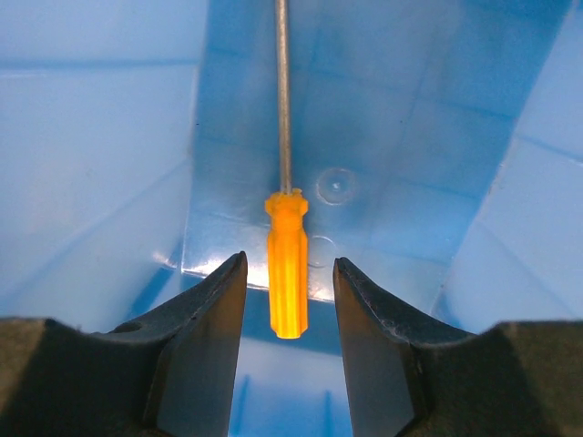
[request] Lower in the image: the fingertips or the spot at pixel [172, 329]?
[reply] In the image, the spot at pixel [172, 329] appears lower than the fingertips.
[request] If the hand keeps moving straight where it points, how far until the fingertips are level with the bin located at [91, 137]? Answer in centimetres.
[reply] Approximately 4.2 cm.
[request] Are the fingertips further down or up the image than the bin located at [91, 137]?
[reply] The fingertips are further down in the image.
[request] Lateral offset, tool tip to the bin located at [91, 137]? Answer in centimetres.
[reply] It's 8.5 cm left.
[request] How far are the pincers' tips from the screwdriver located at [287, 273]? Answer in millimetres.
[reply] Estimated at 4 mm.
